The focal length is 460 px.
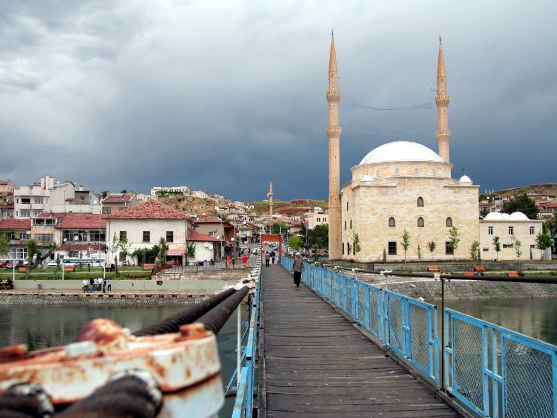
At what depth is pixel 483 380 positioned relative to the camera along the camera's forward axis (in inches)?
175

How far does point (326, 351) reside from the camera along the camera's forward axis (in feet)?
22.9

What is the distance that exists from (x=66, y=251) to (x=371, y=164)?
27.6 metres

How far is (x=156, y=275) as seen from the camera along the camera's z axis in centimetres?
3020

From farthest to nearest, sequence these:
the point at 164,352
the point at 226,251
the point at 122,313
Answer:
the point at 226,251 > the point at 122,313 > the point at 164,352

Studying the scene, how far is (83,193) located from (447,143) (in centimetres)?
4166

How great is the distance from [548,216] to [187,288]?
59.2 meters

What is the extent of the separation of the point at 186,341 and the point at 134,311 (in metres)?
26.7

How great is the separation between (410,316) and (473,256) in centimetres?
3507

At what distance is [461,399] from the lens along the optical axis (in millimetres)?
4767

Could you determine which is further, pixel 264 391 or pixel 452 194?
pixel 452 194

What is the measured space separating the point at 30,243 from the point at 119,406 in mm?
34436

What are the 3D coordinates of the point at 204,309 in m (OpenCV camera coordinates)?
(-0.33, 0.44, 2.02)

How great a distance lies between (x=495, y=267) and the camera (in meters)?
34.9

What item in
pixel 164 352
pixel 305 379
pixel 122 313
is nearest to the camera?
pixel 164 352

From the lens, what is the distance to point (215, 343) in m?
1.03

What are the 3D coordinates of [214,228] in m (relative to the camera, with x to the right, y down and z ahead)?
(-6.35, 1.97, 45.40)

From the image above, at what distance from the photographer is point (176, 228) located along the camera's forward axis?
36.1 m

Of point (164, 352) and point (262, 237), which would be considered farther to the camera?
point (262, 237)

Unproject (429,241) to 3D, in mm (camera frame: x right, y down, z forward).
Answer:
(12871, 2783, 38977)

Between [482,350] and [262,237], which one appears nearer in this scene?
[482,350]

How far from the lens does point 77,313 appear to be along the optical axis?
2518cm

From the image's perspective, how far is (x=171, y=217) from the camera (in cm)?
3584
